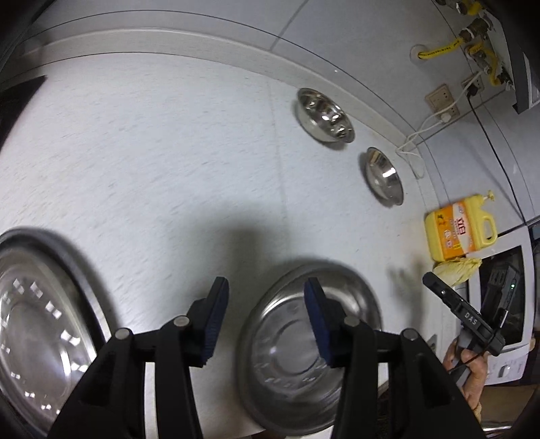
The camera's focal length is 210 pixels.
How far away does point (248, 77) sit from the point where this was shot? Maybe 293 mm.
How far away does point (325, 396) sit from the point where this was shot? Maybe 175 mm.
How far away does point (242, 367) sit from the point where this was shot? Maybe 156 mm.
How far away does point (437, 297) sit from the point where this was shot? Maybe 414 mm.
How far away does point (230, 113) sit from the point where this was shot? Maybe 245 mm.
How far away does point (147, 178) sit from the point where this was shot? Maybe 173 mm.
